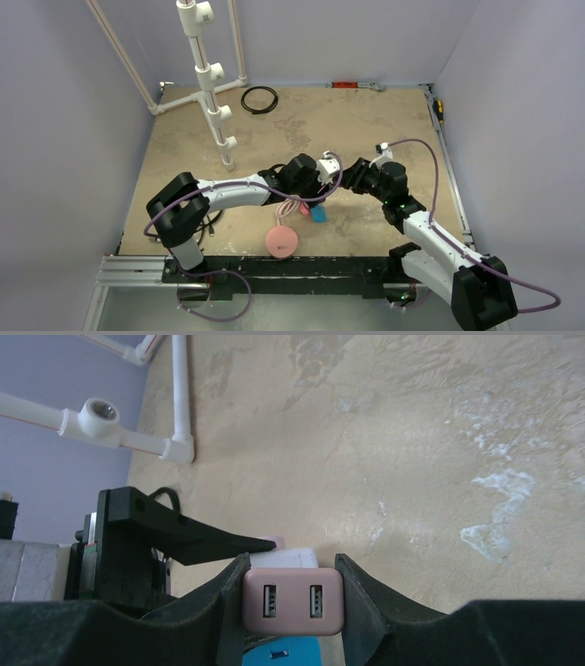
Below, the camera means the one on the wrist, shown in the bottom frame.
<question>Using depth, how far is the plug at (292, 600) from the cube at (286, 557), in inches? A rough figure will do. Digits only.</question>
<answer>5</answer>
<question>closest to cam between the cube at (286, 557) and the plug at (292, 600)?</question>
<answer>plug</answer>
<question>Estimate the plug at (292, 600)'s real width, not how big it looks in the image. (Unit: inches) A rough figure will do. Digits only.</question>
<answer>1</answer>
